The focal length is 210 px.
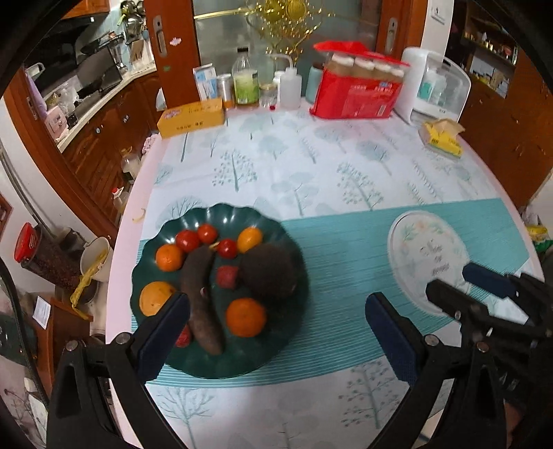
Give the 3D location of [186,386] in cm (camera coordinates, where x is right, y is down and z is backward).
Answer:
(-11.1, 19.0, -19.7)

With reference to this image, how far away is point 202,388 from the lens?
0.198 meters

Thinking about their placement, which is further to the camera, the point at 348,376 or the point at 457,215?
the point at 457,215

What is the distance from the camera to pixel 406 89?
1.522 feet

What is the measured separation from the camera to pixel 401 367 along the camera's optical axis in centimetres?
6.3

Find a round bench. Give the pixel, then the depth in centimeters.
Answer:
(321, 165), 40.1 centimeters

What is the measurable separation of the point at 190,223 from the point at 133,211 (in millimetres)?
157

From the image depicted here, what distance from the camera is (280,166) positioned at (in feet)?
1.306

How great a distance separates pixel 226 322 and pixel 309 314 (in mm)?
103

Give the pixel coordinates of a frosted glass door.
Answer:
(221, 38)

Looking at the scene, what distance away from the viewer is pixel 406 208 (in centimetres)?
34.7

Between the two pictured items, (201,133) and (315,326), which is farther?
(201,133)

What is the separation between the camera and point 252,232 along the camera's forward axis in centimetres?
27.9

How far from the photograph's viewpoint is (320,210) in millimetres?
341

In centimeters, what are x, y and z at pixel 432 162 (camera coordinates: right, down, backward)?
(42.8, -19.7, -43.9)

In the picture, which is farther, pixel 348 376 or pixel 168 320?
pixel 348 376

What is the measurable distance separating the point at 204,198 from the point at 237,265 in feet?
0.487

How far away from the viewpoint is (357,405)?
0.184 m

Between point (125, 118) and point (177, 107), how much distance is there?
52.45 inches
